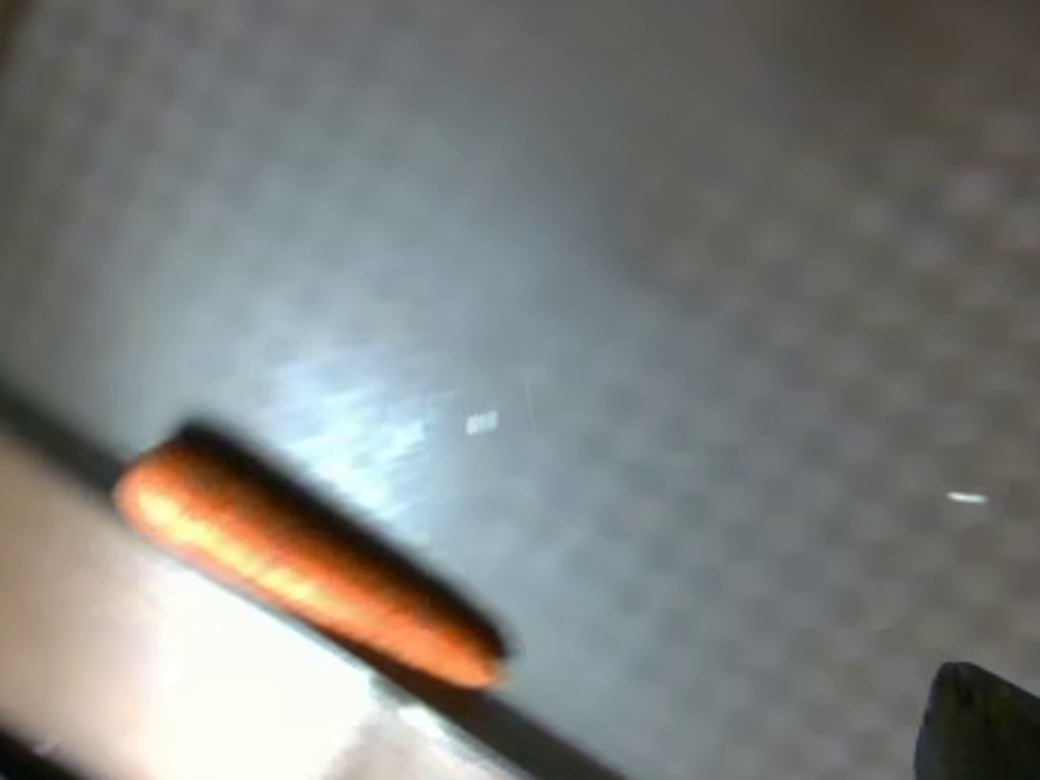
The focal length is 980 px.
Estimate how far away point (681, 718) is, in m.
0.32
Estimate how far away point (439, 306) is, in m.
0.30
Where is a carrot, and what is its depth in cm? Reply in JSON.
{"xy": [198, 494], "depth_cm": 31.1}
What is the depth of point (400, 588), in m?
0.32
